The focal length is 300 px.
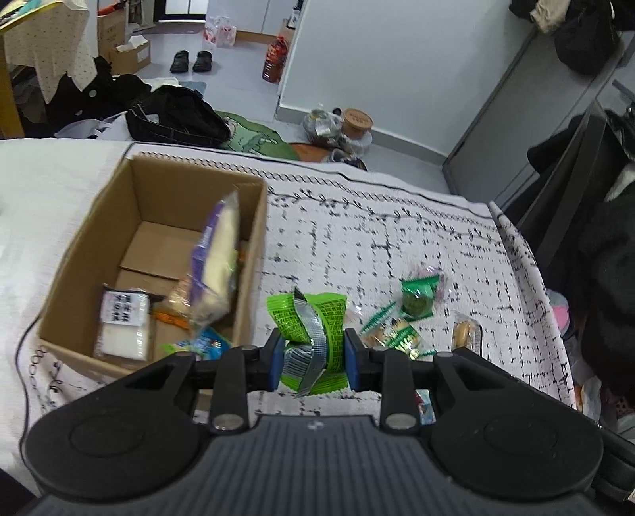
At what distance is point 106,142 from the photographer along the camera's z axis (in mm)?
362

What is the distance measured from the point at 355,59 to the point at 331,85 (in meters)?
0.168

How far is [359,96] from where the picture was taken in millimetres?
1175

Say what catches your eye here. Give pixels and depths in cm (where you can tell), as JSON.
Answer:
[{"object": "white packet", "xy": [125, 321], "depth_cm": 21.6}, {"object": "biscuit", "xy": [464, 334]}, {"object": "bright green snack packet", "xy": [312, 335], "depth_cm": 13.3}, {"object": "cardboard box", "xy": [70, 262], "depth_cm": 17.3}]

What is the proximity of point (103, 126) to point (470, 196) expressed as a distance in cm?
159.5

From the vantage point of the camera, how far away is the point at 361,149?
121.8 cm

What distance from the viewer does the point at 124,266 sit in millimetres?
272

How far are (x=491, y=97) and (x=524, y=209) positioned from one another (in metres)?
0.906

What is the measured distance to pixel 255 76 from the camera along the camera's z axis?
57.58 inches

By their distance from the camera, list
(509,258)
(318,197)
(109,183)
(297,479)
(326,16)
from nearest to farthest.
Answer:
(297,479), (109,183), (318,197), (509,258), (326,16)

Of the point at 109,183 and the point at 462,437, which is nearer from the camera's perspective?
the point at 462,437

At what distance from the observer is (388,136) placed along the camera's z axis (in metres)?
1.324

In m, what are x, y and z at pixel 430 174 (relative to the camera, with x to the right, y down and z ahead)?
(0.592, -0.457, 1.378)

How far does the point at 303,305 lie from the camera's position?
5.56 inches

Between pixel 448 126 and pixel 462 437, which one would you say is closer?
pixel 462 437

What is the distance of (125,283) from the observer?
26.5 centimetres

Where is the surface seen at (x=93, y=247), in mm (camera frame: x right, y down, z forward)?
(-197, -15, 208)

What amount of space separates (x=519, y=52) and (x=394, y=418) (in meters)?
1.533
